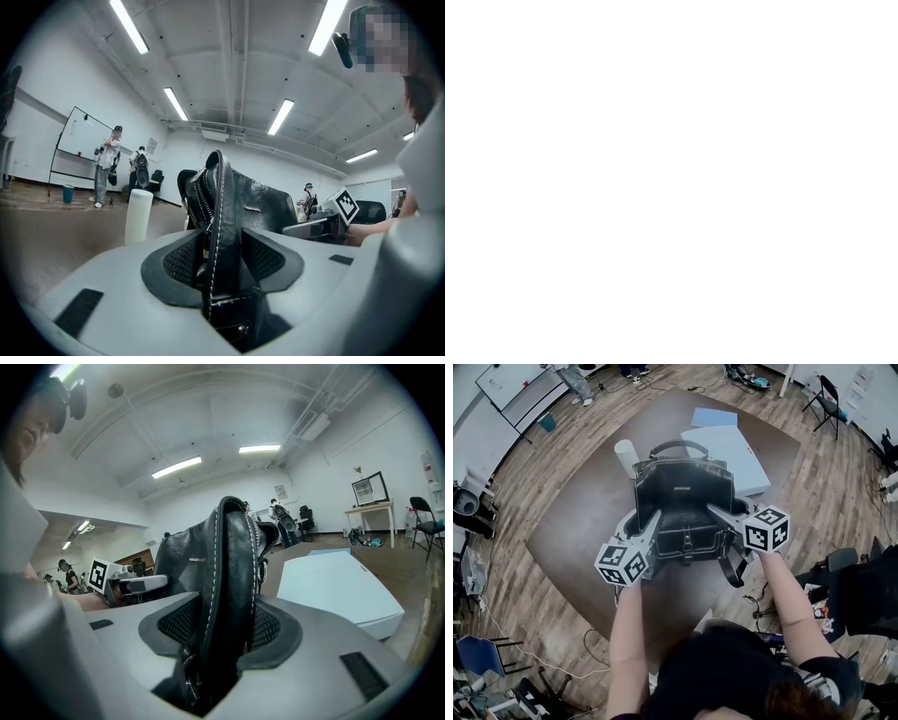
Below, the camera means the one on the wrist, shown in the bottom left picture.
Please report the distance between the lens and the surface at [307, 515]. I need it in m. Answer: It's about 3.180 m away.
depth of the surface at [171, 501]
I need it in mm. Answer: Around 3520 mm.
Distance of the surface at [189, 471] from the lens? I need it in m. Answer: 2.987 m, roughly.
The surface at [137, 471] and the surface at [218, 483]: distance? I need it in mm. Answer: That's roughly 2634 mm.
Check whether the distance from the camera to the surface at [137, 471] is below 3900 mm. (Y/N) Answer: Y
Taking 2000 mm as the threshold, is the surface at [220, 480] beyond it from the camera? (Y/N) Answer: Y
